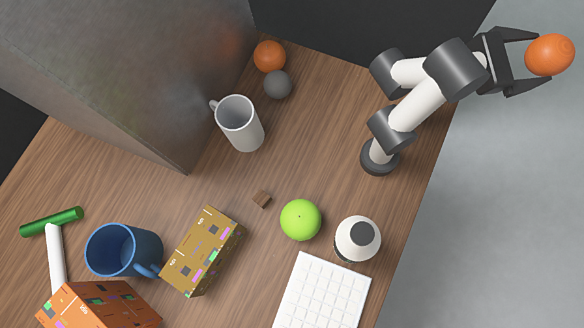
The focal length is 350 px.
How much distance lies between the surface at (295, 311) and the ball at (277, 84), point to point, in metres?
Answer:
0.41
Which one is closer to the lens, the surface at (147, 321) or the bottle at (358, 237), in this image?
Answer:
bottle at (358, 237)
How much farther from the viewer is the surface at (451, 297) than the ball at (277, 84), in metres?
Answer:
0.72
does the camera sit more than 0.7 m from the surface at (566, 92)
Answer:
Yep
